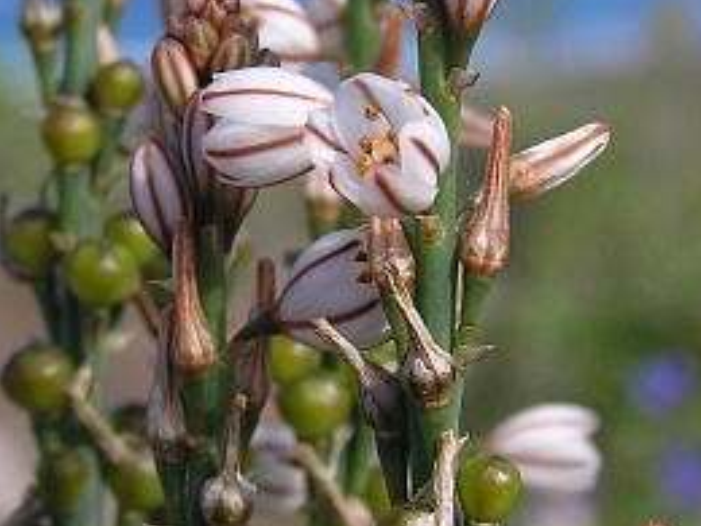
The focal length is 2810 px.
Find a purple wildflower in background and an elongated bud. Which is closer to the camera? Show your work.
Purple wildflower in background: at (664, 381), depth ≈ 81.6 cm
Elongated bud: at (492, 209), depth ≈ 17.7 cm
Comparison: 17.7 < 81.6
Closer to the camera: elongated bud
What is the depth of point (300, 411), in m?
0.213
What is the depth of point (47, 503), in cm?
22.3
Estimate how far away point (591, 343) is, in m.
0.890
